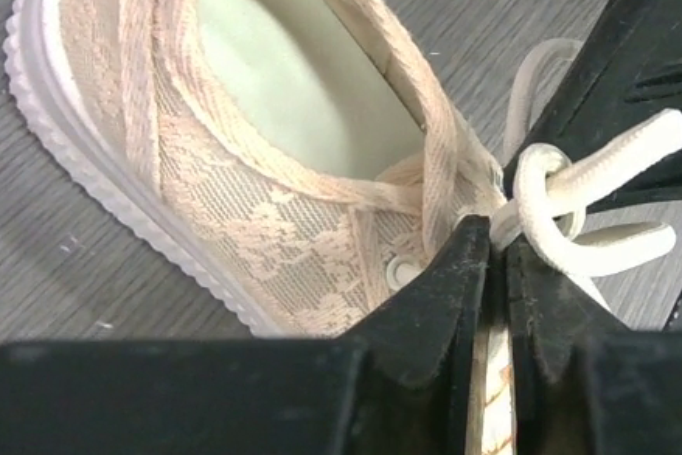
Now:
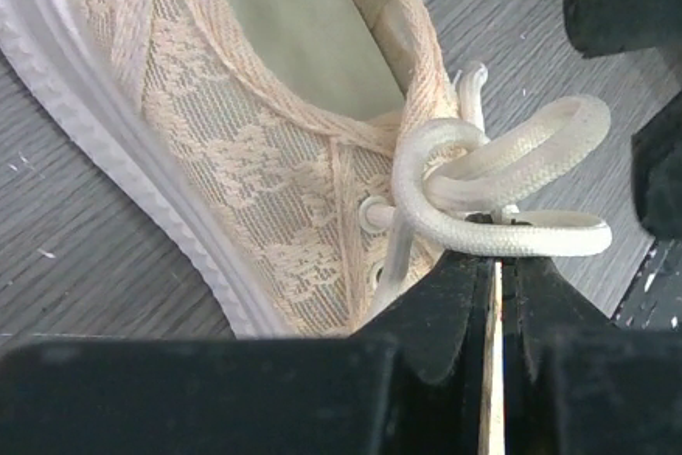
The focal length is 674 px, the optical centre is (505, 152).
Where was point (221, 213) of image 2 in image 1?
[249, 285]
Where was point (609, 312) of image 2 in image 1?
[659, 311]
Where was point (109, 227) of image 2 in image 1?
[159, 292]
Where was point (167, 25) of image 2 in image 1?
[171, 120]
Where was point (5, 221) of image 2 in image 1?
[63, 300]
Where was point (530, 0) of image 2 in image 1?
[554, 6]
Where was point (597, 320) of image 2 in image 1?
on the gripper
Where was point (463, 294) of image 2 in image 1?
on the gripper
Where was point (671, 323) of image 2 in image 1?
out of view
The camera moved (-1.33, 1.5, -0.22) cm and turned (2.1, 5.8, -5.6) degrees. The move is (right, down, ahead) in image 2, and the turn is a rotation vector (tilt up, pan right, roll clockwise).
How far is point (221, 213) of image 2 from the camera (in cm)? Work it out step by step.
Match in image 1: (249, 285)
Lens distortion: small
Corrected for the turn = (249, 285) rotated by (-2.1, -5.8, 5.6) degrees = (151, 287)
Parallax in y = 287 - 213 = 74 px
Pixels from centre = 287 - 152 = 135 px
Depth = (focal length * move down - pixels from centre * move ahead) / parallax = (674 * 1.5 - 135 * (-0.22)) / 74 = (1011 - (-29.7)) / 74 = 1040.7 / 74 = 14.1 cm
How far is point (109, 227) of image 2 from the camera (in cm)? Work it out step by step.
Match in image 1: (159, 292)
Lens distortion: small
Corrected for the turn = (159, 292) rotated by (-2.1, -5.8, 5.6) degrees = (50, 287)
Parallax in y = 287 - 227 = 60 px
Pixels from centre = 287 - 152 = 135 px
Depth = (focal length * move down - pixels from centre * move ahead) / parallax = (674 * 1.5 - 135 * (-0.22)) / 60 = (1011 - (-29.7)) / 60 = 1040.7 / 60 = 17.3 cm
